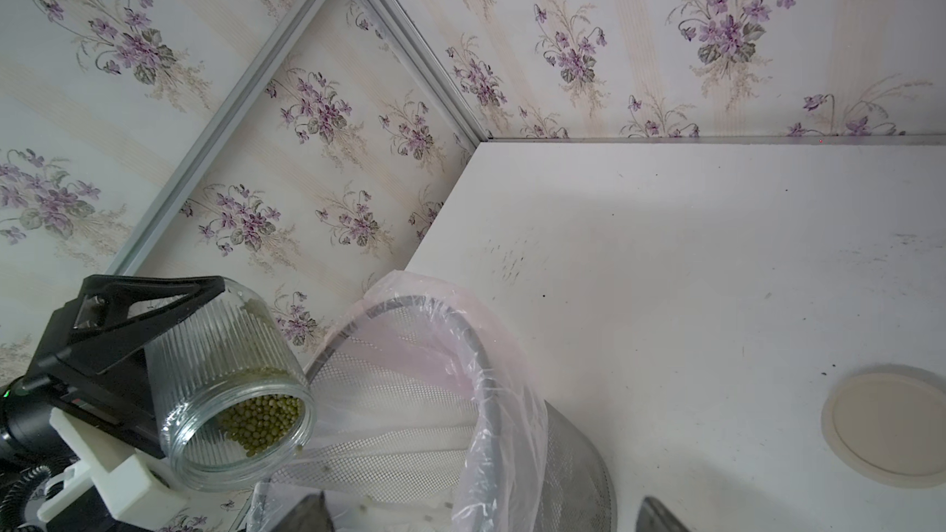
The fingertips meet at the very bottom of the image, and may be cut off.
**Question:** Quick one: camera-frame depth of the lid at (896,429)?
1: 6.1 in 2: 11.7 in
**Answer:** 2: 11.7 in

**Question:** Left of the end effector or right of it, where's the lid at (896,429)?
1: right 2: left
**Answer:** 1: right

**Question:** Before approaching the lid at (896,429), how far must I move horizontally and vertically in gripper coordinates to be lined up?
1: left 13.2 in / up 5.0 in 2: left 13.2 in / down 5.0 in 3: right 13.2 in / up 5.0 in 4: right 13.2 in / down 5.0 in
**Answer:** 4: right 13.2 in / down 5.0 in

